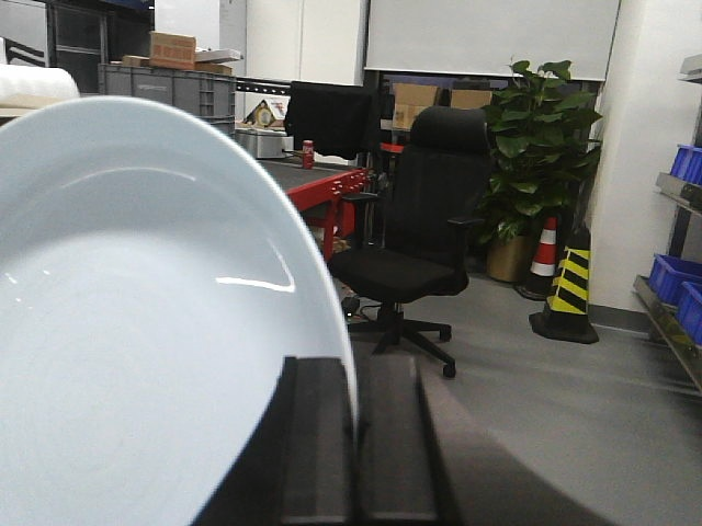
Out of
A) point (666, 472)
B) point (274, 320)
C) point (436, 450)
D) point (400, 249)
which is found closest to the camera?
point (436, 450)

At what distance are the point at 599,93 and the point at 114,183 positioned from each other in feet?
12.045

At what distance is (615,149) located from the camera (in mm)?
2777

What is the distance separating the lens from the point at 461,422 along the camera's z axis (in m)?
0.094

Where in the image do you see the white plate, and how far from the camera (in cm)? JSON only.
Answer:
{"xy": [132, 329], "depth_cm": 16.8}

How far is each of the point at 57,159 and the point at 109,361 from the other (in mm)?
66

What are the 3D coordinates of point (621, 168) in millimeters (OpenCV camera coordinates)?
(1366, -385, 2774)

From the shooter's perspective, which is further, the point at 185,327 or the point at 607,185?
the point at 607,185

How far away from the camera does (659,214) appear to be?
2.739 meters

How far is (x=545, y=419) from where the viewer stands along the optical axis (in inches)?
80.83

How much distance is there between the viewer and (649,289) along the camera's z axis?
2.544 metres

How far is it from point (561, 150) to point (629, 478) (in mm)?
1915

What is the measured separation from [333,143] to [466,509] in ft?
8.995

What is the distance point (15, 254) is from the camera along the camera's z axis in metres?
0.179

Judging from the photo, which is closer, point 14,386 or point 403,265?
point 14,386

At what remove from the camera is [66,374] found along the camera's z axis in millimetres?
170

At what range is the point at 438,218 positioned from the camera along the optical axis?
2417 millimetres

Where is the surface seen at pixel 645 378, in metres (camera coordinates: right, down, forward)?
(1.300, 0.598, 2.425)
